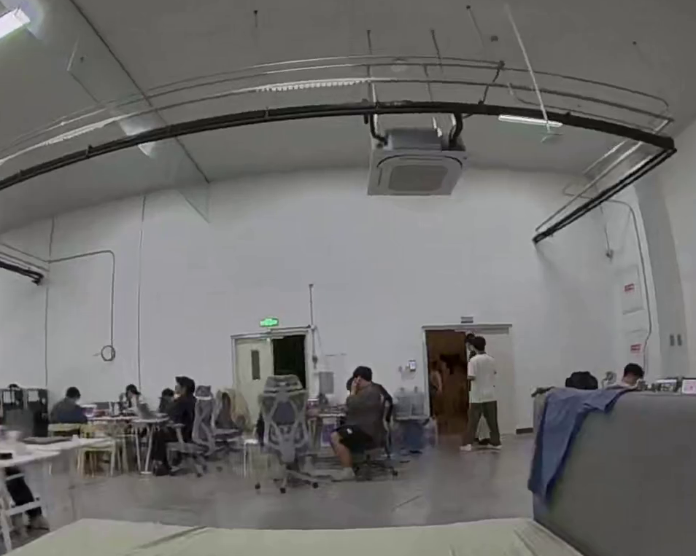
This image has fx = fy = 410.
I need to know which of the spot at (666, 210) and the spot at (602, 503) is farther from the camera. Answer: The spot at (666, 210)
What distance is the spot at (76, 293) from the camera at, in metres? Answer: 7.83 metres
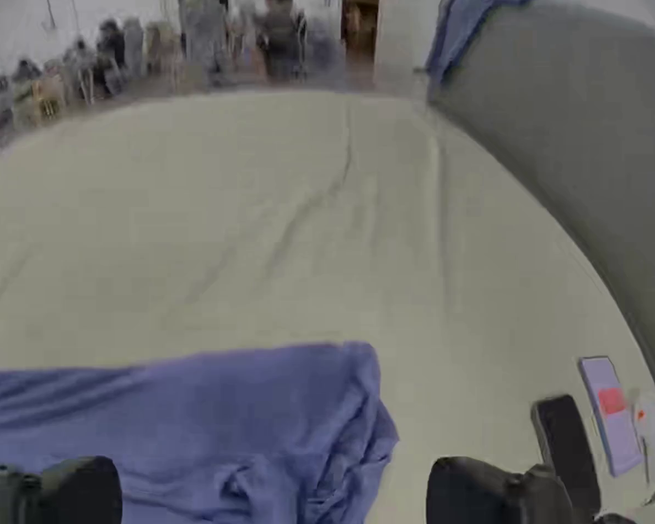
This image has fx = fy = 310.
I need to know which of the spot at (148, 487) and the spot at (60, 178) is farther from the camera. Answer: The spot at (60, 178)
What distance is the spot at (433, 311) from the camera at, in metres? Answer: 0.38 metres
